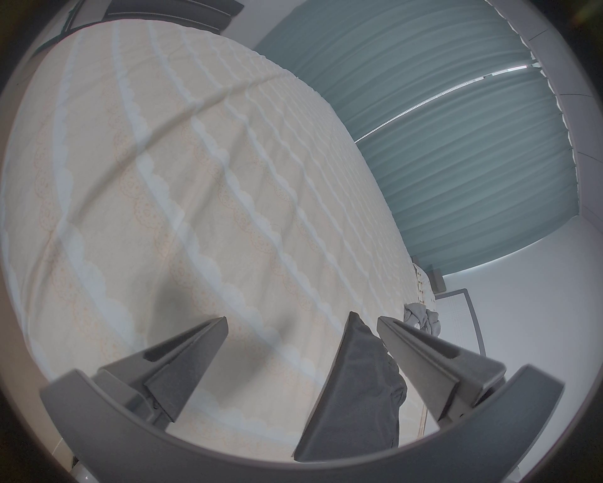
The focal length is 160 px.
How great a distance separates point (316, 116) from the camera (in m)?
0.512

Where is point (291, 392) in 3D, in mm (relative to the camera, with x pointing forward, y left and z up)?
(127, 9, -151)

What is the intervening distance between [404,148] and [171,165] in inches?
63.89

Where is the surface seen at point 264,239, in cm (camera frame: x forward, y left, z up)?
(17.0, 3.8, 0.3)

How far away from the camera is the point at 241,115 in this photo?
0.198 metres

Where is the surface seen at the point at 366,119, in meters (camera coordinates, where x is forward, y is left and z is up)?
(1.158, -0.573, 1.073)

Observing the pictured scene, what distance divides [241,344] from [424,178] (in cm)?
169.8

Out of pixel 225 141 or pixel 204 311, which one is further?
pixel 225 141

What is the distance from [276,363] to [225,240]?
123mm

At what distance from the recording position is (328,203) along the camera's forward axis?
1.021ft

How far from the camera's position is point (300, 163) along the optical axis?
278 millimetres

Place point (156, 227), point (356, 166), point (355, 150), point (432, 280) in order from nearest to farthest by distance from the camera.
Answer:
1. point (156, 227)
2. point (356, 166)
3. point (355, 150)
4. point (432, 280)

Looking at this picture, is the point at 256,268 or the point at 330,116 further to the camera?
the point at 330,116

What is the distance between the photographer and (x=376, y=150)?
1.267m

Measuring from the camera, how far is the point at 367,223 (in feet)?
1.583

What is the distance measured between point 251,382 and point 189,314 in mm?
76

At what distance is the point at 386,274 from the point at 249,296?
1.566ft

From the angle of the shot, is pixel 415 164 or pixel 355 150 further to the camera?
pixel 415 164

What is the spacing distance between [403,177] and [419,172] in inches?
5.77

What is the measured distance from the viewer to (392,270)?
566 millimetres

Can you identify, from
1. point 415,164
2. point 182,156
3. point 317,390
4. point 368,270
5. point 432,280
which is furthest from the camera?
point 432,280

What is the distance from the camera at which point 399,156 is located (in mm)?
1197

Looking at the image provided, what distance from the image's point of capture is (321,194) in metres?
0.299
